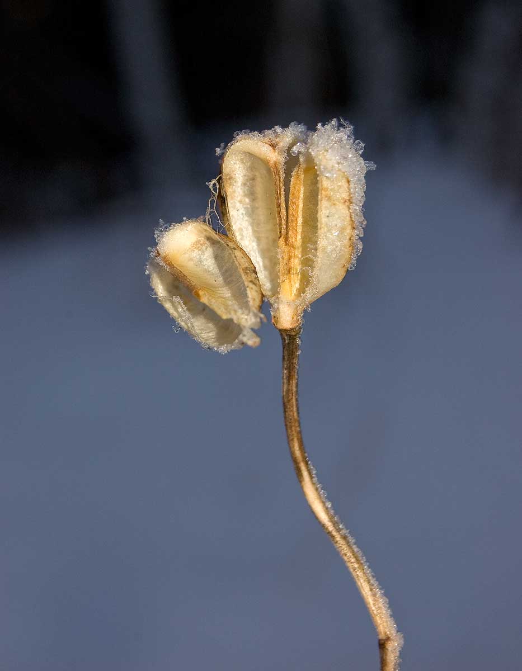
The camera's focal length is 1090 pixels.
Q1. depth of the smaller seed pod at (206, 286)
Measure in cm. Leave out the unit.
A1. 13.7

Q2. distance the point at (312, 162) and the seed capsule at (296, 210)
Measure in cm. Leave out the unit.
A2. 0.6

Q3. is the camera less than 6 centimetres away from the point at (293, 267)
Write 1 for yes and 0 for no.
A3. 0

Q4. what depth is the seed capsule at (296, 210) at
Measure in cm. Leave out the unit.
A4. 13.6

